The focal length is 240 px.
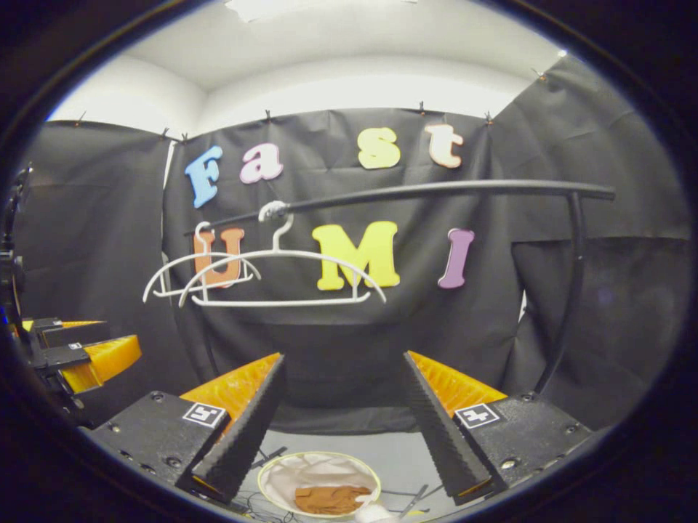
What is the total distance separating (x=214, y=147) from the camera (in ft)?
3.30

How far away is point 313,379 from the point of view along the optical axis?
99.5 centimetres

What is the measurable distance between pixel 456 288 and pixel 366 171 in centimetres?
73.3

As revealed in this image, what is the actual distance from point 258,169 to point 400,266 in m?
0.87

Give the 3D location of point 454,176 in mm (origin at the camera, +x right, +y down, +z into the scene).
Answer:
(503, -465, 967)

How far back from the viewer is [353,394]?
40.41 inches

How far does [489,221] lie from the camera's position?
0.93 meters

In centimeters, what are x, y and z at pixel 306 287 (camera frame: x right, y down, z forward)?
(-18.6, 12.8, 100.3)

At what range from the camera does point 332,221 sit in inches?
39.38

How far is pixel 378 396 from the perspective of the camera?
104.1cm

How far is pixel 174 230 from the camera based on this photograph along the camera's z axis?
101.9 cm

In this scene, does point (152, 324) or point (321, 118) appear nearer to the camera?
point (152, 324)

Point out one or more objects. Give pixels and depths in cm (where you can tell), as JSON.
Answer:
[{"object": "hamper", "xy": [284, 476]}, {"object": "smooth black rail", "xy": [444, 190], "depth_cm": 24.8}]

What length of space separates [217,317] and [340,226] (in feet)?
2.54

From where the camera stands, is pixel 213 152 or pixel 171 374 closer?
pixel 171 374

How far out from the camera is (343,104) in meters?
1.04

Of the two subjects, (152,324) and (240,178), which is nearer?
(152,324)

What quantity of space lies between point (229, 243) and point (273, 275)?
29.4 cm
